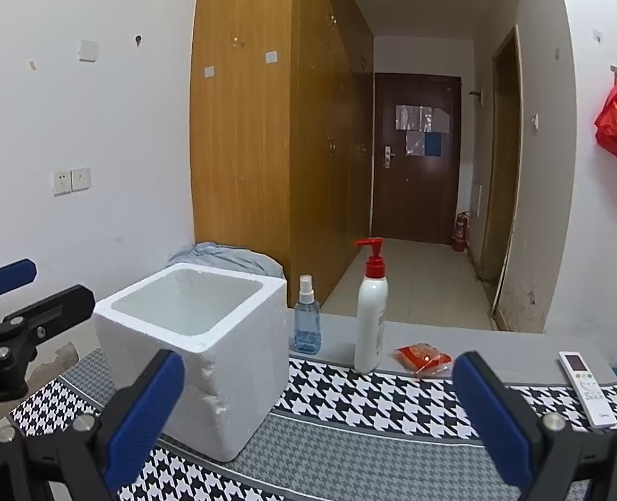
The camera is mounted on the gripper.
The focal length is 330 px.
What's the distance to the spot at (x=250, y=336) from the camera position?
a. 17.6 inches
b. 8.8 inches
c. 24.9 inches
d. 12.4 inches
d
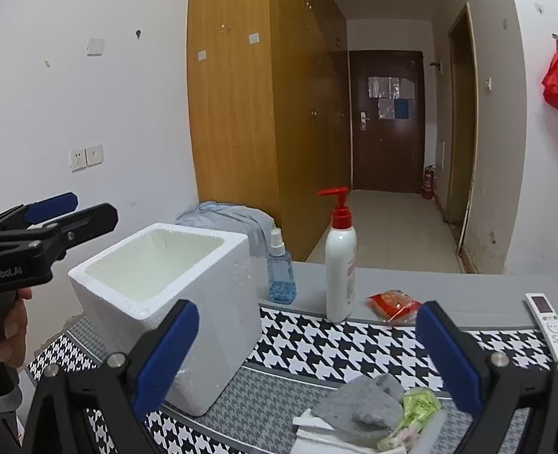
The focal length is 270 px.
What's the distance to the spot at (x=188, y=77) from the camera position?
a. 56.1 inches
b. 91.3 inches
a
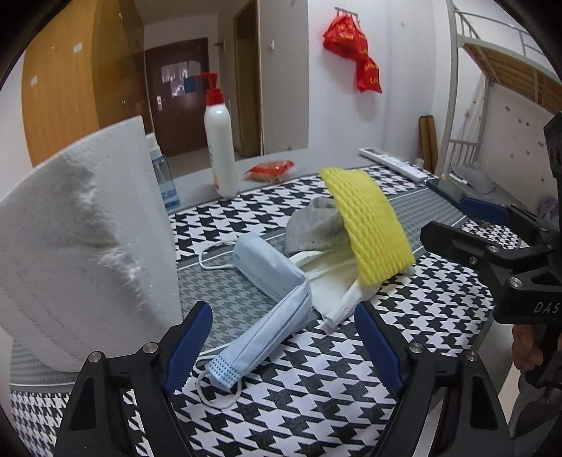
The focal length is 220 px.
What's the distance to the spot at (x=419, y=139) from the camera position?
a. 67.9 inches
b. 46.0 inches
a
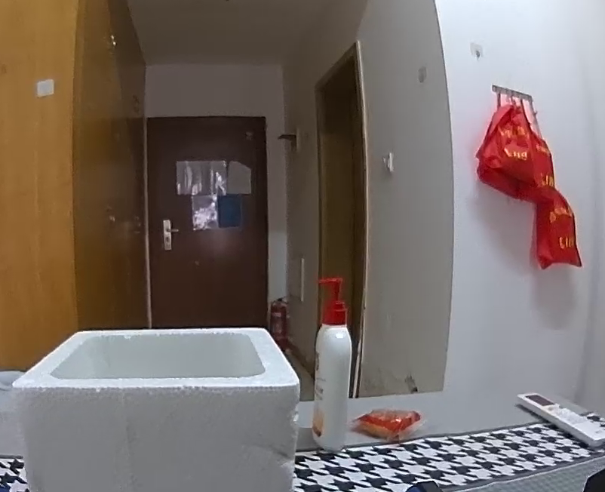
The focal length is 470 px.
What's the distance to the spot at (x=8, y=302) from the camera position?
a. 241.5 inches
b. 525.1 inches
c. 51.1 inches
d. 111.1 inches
c
